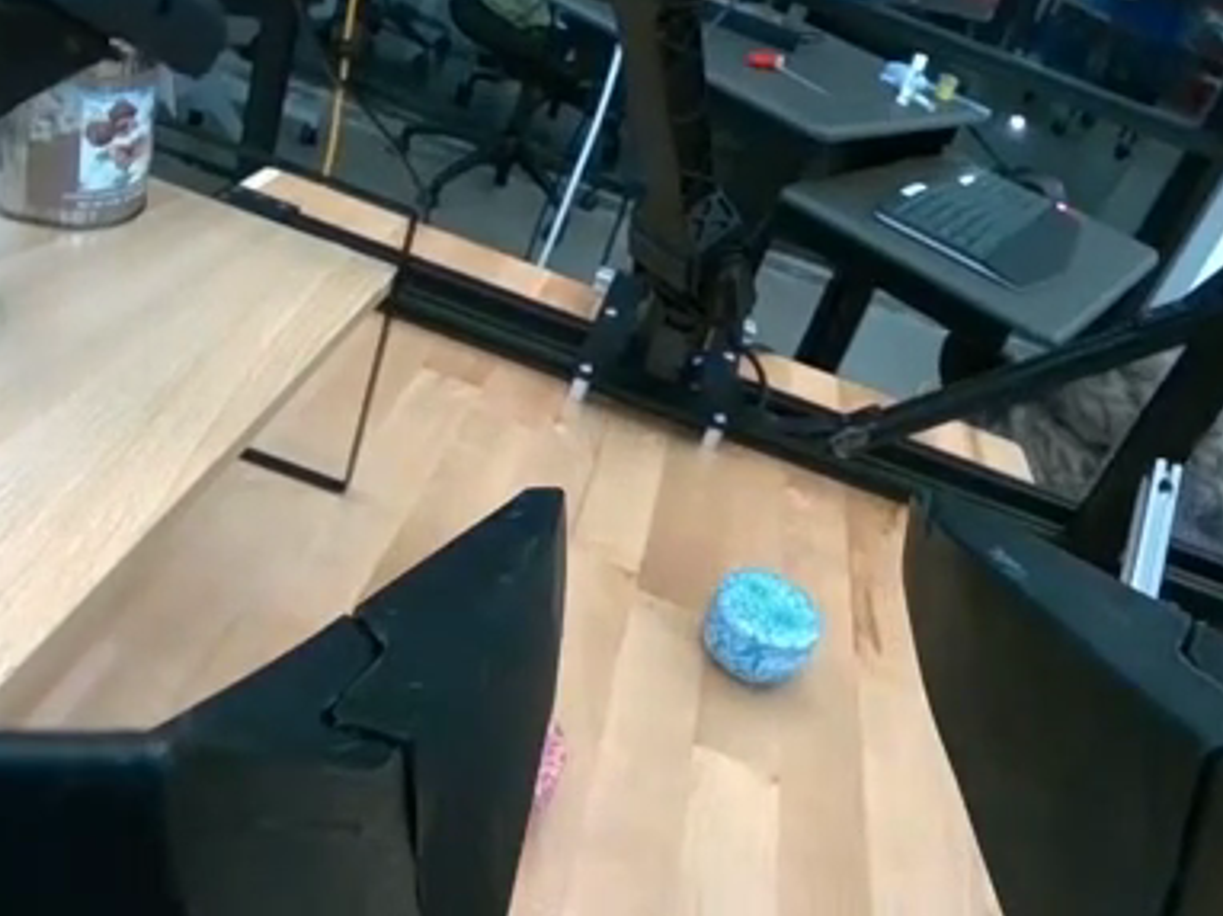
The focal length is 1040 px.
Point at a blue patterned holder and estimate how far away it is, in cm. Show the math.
Position in the image: (766, 616)
Edges: (710, 603), (808, 652)
Size in pixels = √((808 − 710)² + (652 − 603)²) = 110 px
Real size ≈ 5.9 cm
Depth = focal length × real size / size in pixels = 1040 × 5.9 / 110 = 55.8 cm
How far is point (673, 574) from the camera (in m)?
0.640
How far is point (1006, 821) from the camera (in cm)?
8.3
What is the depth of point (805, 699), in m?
0.584
